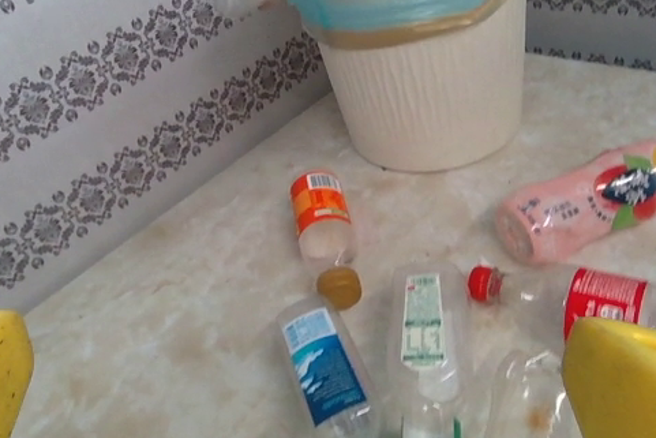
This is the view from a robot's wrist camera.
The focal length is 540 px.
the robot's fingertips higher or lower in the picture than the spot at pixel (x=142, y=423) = higher
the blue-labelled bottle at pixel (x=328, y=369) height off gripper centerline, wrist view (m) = 0.25 down
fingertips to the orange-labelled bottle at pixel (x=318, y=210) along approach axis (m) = 0.39
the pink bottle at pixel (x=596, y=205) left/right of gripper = right
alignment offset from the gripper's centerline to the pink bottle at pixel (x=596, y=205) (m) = 0.26 to the right, then 0.17 down
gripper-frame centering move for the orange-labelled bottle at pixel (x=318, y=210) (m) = 0.02 to the right, then 0.22 down
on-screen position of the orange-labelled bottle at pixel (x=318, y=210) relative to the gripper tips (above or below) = above
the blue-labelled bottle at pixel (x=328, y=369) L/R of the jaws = right
